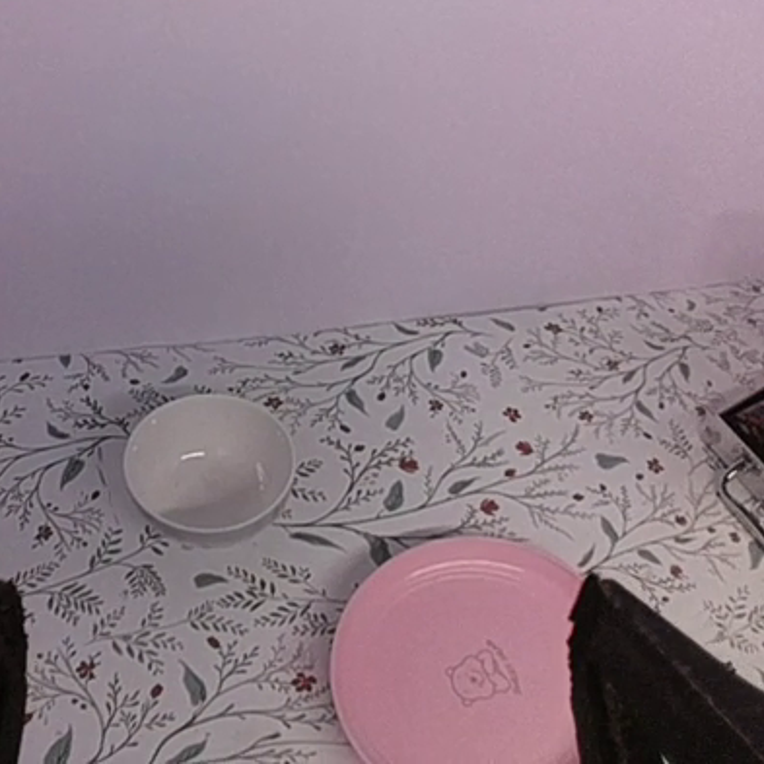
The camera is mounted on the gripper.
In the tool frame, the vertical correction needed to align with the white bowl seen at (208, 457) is 0.23 metres down.
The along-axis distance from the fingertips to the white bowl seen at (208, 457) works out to 0.31 metres.
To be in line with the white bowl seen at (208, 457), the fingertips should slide 0.06 metres to the left.
